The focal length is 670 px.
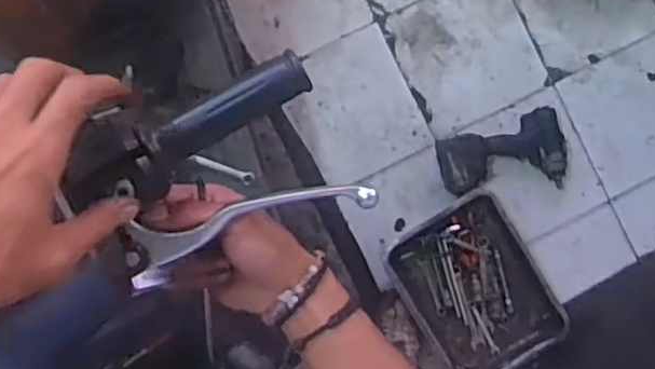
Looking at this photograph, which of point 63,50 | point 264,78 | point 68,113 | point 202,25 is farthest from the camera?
point 202,25

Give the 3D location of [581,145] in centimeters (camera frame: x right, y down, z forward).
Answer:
(58.7, -9.1, 149.3)

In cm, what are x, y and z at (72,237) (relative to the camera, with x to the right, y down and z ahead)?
(-14.4, 3.0, 40.9)

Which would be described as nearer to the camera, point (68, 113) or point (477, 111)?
point (68, 113)

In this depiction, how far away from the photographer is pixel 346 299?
541 millimetres

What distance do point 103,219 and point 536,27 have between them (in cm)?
126.6

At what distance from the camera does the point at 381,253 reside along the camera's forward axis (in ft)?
4.897

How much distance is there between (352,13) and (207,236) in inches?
42.96

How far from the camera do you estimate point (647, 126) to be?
1.496m

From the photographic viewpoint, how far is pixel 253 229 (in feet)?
1.671

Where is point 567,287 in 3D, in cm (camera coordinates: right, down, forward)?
(54.7, 23.7, 148.6)

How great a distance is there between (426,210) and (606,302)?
47.6cm

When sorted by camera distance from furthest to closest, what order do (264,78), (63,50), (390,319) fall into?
(390,319)
(63,50)
(264,78)

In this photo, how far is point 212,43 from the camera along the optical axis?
3.814 feet

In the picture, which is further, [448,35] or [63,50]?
[448,35]

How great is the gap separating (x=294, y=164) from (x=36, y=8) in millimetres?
741

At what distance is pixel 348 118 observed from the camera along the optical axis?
1.484 metres

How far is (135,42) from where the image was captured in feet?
3.445

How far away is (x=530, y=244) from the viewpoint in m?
1.481

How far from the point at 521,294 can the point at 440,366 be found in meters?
0.248

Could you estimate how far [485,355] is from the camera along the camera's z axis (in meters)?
1.515

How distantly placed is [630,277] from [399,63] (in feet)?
2.456

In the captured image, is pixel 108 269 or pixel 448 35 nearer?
pixel 108 269
